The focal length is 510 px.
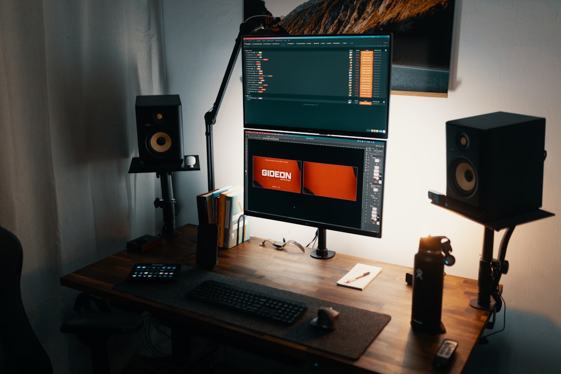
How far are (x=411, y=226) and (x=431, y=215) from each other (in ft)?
0.32

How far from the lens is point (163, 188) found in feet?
7.18

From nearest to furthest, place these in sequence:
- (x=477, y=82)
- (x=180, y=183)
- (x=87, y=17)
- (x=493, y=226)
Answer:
1. (x=493, y=226)
2. (x=477, y=82)
3. (x=87, y=17)
4. (x=180, y=183)

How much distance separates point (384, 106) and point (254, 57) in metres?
0.55

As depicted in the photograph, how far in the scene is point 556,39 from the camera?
1.63 meters

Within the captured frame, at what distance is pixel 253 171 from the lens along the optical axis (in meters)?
2.02

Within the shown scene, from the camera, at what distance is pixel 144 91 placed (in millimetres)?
2412

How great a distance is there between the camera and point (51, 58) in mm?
1979

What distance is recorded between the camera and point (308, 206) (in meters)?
1.93

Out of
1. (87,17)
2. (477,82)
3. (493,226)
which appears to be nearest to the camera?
(493,226)

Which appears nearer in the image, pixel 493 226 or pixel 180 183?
pixel 493 226

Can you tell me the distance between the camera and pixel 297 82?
1883mm

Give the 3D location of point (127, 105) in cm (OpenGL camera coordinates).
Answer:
(-70, 37, -232)

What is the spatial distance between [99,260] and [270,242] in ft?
2.33

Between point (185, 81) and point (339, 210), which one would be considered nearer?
point (339, 210)

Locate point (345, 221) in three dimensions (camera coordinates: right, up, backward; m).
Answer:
(0.24, -0.13, -1.87)

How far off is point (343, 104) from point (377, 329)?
782 millimetres

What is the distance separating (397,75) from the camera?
6.28ft

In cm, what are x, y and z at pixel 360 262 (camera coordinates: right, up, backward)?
(31, -29, -194)

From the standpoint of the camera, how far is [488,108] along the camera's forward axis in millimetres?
1779

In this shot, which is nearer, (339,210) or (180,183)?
(339,210)

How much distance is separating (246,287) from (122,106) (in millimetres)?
1087

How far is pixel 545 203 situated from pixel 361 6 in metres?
0.98
